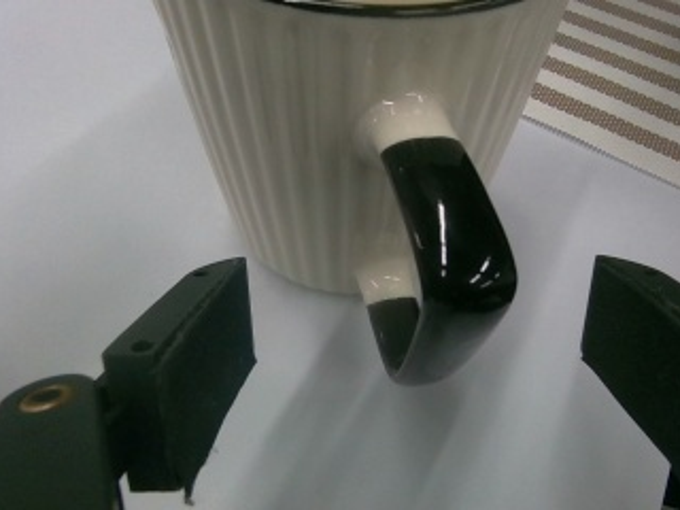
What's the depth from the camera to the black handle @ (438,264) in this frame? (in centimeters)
6.3 cm
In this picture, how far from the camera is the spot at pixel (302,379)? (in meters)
0.136 m
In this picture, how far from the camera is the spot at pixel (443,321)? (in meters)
0.067 m
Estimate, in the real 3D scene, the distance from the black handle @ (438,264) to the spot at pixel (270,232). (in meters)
0.069 m
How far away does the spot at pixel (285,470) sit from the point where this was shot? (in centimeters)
12.4 cm
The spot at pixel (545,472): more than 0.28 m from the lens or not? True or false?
false
